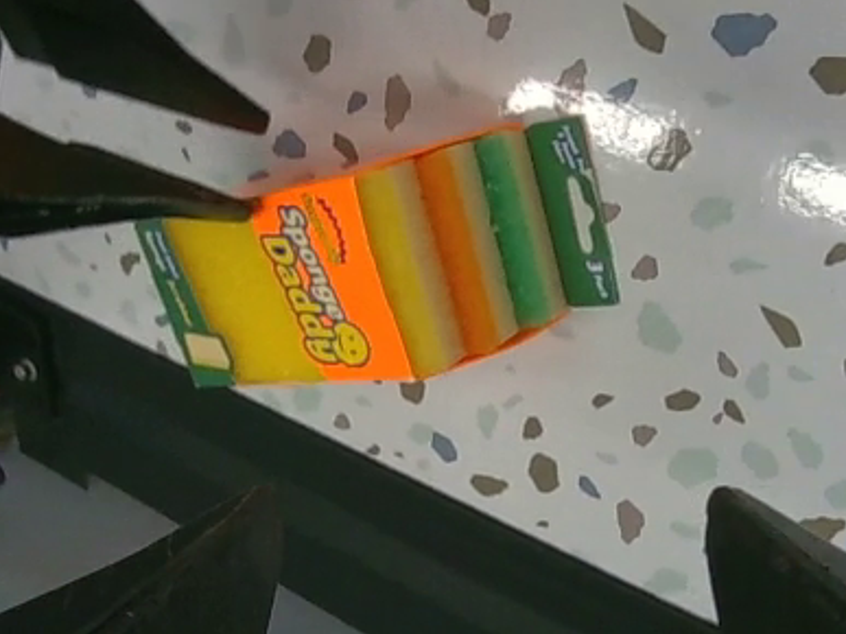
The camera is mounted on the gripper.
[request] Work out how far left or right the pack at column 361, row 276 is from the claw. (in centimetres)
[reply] 4.3 to the left
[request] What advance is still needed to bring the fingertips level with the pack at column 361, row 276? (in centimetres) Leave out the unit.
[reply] 12.5
